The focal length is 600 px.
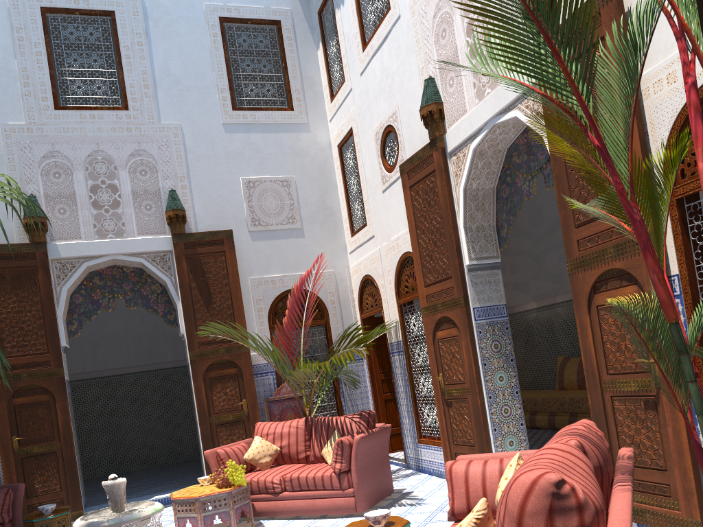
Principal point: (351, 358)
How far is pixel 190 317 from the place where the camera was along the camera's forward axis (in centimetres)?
571

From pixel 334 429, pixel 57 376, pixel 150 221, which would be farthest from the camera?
pixel 150 221

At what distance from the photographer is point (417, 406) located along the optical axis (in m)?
5.33

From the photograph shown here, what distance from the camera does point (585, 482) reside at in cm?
152

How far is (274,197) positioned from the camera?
242 inches

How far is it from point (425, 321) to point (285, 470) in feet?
5.12

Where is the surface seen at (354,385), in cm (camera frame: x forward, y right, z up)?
(618, 3, -28)

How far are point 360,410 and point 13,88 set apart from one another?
441cm

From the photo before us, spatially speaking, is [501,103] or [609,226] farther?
[501,103]

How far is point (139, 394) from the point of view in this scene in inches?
323

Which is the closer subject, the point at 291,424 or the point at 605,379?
the point at 605,379

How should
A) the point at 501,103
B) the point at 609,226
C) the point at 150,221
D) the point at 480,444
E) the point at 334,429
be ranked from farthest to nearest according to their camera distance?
the point at 150,221 > the point at 334,429 > the point at 480,444 > the point at 501,103 > the point at 609,226

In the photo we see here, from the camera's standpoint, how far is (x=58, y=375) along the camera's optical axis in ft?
17.4

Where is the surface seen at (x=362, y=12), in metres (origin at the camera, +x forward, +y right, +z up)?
(5.37, 0.10, 3.10)

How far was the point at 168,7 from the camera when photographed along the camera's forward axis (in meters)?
5.93

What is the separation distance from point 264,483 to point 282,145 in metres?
3.60

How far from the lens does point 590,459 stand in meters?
1.85

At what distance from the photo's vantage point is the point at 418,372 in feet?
17.1

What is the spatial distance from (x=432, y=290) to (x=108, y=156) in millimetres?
3407

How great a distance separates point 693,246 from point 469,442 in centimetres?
217

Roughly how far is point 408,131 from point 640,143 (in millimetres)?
2435

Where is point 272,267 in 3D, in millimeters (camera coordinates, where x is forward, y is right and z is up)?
(6090, -803, 917)

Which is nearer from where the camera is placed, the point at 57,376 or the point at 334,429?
the point at 334,429
